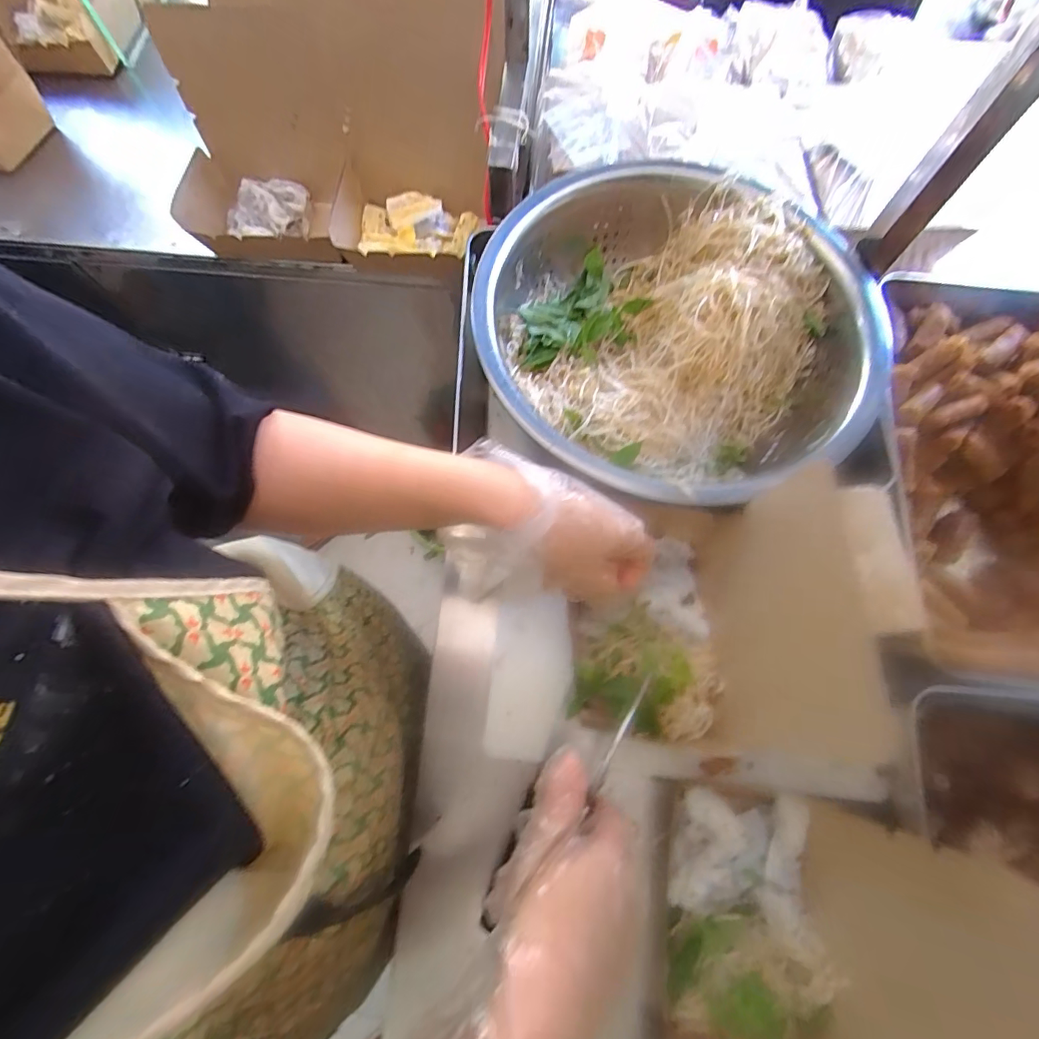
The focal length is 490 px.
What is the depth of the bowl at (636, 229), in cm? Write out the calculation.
Endpoints: (471, 334), (894, 334)
True size ≈ 42.7 cm
Apparent size = 894 - 471 = 423 px
Distance from the camera = focal length × true size / apparent size = 490 × 42.7 / 423 = 49.5 cm
